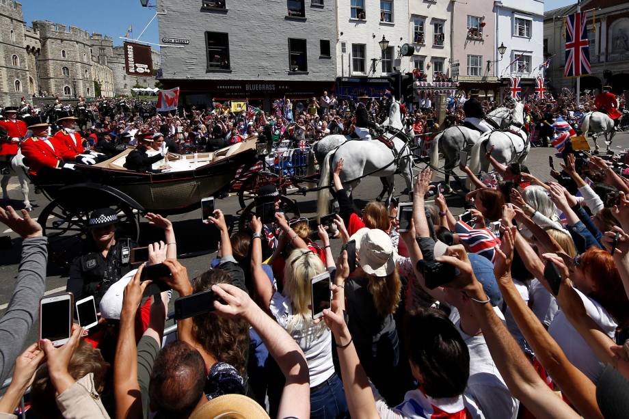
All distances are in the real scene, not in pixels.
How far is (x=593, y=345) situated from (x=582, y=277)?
63cm

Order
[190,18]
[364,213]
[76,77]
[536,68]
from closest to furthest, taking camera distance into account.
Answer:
[364,213], [190,18], [536,68], [76,77]

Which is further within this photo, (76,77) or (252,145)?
(76,77)

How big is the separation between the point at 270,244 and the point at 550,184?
2.85 m

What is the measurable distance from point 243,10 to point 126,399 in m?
23.0

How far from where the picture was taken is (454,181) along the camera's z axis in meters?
13.0

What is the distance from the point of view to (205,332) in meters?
2.17

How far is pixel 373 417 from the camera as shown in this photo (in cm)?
164

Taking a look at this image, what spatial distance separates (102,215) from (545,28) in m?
52.3

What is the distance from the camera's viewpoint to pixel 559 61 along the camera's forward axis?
42719mm

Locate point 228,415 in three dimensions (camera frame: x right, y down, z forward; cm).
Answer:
(-27, 64, 132)

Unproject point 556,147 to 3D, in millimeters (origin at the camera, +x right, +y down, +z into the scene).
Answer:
(4415, -1133, 7801)

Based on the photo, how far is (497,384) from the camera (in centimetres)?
190

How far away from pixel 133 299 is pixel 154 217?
138cm

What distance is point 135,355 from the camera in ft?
6.38

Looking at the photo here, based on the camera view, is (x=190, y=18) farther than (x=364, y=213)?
Yes

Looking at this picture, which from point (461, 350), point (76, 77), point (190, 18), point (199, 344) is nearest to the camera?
point (461, 350)

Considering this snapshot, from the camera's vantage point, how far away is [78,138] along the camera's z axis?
29.6 feet

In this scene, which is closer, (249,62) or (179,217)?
(179,217)

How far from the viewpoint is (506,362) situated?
1.59m

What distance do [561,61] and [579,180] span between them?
46.0m

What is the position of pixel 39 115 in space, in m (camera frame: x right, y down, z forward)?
(-12.73, -4.34, 19.86)

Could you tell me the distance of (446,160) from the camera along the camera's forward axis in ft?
37.1
